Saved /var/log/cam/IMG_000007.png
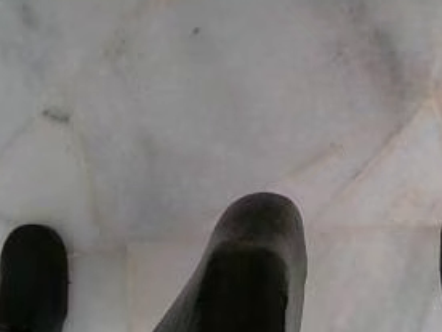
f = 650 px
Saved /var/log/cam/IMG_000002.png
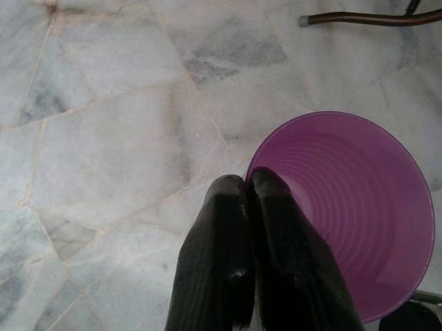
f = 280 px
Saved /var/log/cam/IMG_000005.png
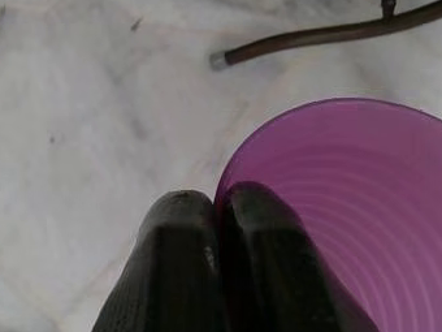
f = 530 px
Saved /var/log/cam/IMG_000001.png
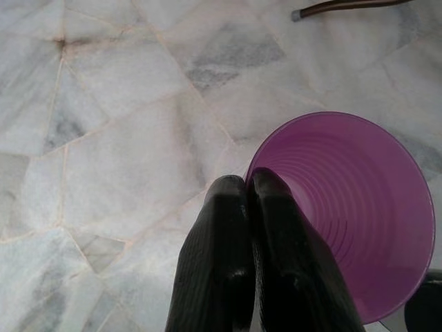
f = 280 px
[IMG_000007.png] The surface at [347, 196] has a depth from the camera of 67.6 centimetres.
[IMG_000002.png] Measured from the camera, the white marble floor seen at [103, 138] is 67.4 centimetres away.
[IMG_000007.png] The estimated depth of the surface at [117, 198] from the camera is 72.2 centimetres.
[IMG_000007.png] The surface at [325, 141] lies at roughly 69.4 centimetres from the camera.
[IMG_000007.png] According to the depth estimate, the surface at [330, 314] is 65.0 centimetres from the camera.
